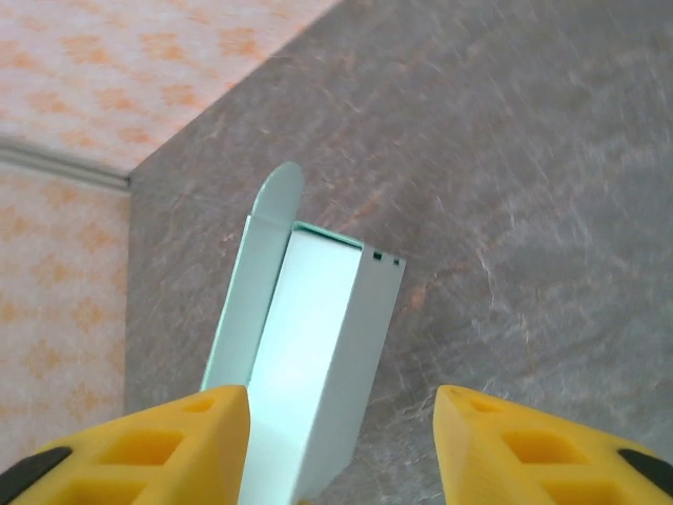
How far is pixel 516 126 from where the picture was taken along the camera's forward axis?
30.7 cm

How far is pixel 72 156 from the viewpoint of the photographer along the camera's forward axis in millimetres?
722

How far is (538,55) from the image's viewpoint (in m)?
0.304

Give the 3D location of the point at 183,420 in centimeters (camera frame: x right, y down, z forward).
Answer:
(-2.8, 3.1, 7.3)

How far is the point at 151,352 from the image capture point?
1.992ft

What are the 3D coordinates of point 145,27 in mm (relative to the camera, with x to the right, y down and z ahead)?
(-229, -260, 478)

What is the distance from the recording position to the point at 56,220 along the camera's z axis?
0.705m

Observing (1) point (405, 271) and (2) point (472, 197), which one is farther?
(1) point (405, 271)

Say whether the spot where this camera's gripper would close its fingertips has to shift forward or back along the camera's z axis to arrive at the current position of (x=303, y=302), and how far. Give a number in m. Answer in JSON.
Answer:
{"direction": "forward", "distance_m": 0.111}

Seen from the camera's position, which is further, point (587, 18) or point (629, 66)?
point (587, 18)

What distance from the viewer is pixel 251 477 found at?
0.206 meters

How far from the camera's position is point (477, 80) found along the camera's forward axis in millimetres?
333

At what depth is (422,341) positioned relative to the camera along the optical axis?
33.1cm

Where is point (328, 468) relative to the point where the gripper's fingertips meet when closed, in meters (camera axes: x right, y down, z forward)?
(-0.008, 0.095, 0.149)

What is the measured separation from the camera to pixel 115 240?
77.7 cm

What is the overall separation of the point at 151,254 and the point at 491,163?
543 mm

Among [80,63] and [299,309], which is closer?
[299,309]

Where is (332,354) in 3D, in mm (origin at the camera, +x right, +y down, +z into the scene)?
(-4, 51, 198)

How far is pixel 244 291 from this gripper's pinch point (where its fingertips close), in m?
0.110

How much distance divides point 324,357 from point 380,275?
6.3 centimetres

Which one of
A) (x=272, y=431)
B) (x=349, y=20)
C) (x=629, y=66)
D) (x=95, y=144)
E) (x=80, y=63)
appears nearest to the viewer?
(x=272, y=431)

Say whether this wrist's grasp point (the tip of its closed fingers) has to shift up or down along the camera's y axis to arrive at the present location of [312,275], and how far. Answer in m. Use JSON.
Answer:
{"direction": "up", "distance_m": 0.022}

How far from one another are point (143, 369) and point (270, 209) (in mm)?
539

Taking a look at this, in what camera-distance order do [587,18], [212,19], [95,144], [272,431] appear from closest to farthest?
[272,431] → [587,18] → [212,19] → [95,144]

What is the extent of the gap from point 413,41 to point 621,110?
194 millimetres

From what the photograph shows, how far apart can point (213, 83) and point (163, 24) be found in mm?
110

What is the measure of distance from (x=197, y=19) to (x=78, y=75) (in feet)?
0.641
